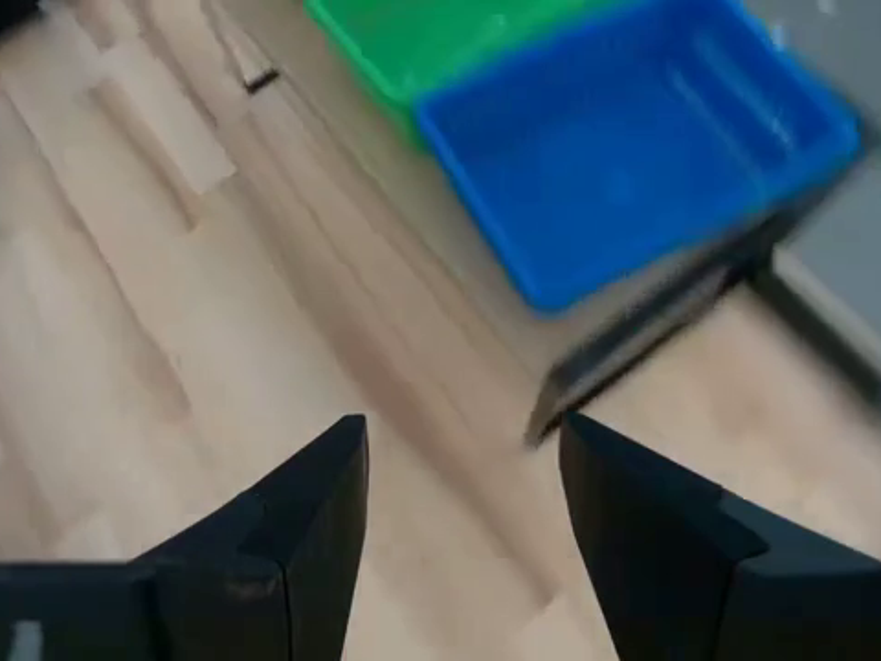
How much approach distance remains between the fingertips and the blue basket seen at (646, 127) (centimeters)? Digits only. 23.1
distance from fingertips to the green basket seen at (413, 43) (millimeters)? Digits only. 315
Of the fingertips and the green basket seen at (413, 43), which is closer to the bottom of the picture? the fingertips
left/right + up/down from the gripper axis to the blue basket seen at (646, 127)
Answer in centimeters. right by 10.9 and up by 4.8
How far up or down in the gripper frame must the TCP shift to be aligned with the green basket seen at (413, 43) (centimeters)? up by 9.4
